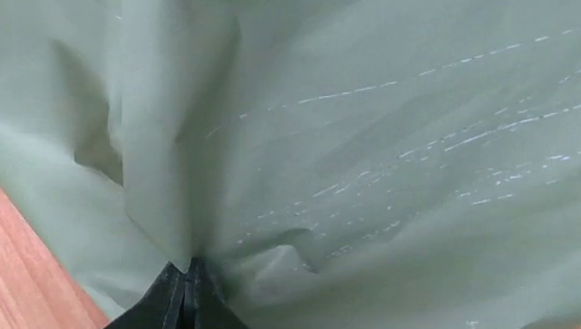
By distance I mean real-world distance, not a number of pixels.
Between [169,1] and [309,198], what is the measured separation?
66mm

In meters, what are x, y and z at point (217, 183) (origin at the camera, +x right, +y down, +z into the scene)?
(-0.020, 0.005, 0.143)

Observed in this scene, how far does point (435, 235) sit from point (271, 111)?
56mm

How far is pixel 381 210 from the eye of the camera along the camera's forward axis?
146mm

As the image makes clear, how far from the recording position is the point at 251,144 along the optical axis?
0.145 metres

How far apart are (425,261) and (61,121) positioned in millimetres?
108

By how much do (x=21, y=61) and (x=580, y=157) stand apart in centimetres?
15.5

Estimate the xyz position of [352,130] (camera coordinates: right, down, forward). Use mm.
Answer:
(16, -9, 149)

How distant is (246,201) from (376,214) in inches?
1.40

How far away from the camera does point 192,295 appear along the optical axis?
0.354 feet

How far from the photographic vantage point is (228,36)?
0.144 m

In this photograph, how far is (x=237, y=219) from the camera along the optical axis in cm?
14.3

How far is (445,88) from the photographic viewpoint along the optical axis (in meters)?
0.151

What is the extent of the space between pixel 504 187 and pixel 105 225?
111 mm

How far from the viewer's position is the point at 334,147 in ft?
0.484

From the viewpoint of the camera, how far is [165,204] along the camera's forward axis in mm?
139

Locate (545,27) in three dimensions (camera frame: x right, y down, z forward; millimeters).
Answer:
(67, -36, 153)

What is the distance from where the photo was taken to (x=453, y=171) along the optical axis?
149 mm
